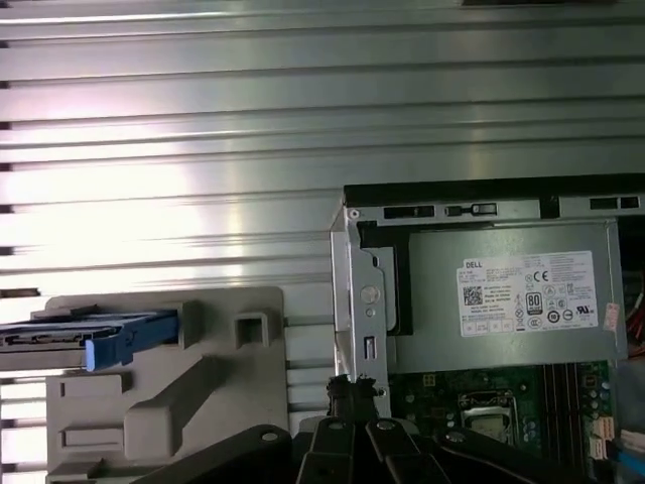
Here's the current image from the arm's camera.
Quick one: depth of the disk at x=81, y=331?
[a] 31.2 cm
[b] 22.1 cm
[b]
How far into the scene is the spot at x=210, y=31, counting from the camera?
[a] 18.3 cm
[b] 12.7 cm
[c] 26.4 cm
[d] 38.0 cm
[d]
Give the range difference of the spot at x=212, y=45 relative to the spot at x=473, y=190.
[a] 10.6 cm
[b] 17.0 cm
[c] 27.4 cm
[b]
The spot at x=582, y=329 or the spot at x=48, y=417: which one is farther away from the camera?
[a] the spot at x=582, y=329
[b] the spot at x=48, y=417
[b]
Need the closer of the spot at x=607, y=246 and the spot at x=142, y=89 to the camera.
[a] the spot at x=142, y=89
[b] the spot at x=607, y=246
[b]
